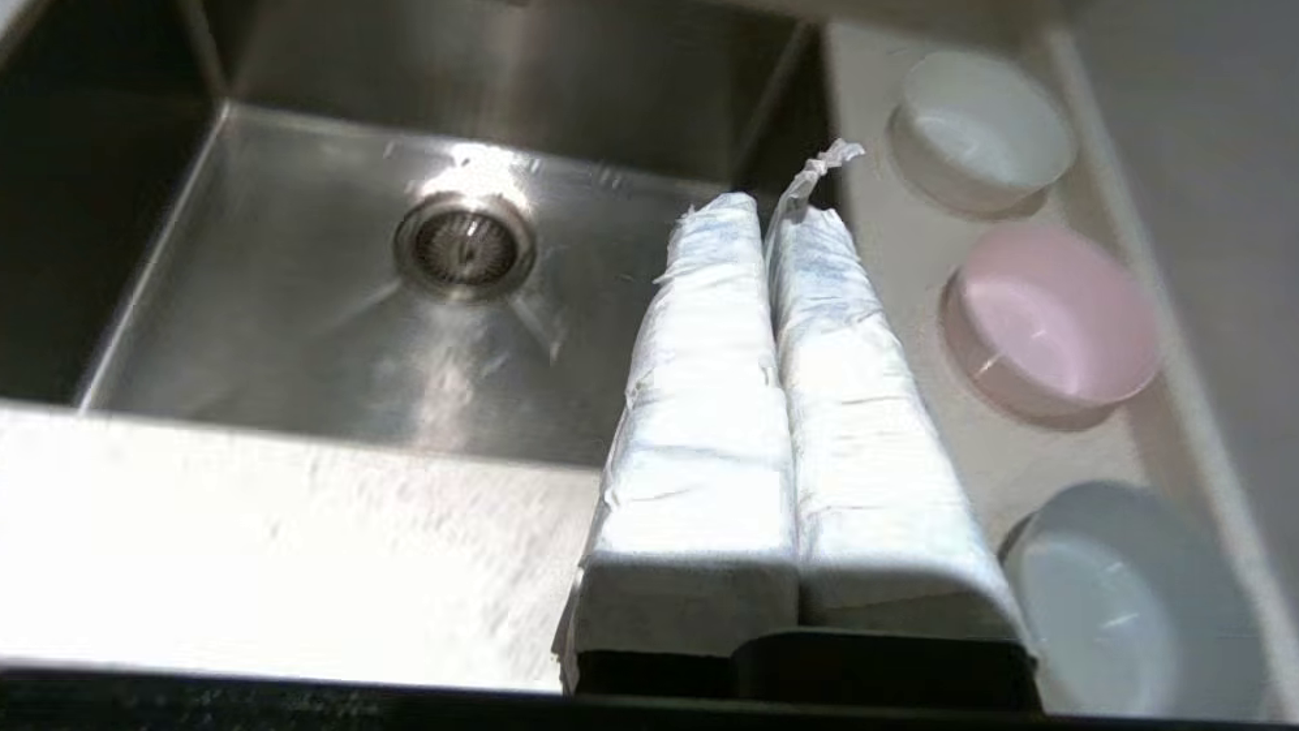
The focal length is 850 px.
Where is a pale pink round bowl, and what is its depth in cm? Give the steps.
Pixel: (1048, 321)
Endpoints: (967, 256), (1130, 396)
Span in the image = sqrt((1130 - 967)**2 + (396 - 256)**2) = 215 px
Real span ~ 11.9 cm
Distance = focal length * real span / span in the image = 850 * 11.9 / 215 = 47.0 cm
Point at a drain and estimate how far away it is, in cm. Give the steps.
Pixel: (463, 245)
Endpoints: (394, 240), (534, 254)
Span in the image = sqrt((534 - 394)**2 + (254 - 240)**2) = 141 px
Real span ~ 11.6 cm
Distance = focal length * real span / span in the image = 850 * 11.6 / 141 = 69.9 cm
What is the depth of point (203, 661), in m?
0.321
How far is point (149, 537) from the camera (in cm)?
34.3
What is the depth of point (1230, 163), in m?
0.490
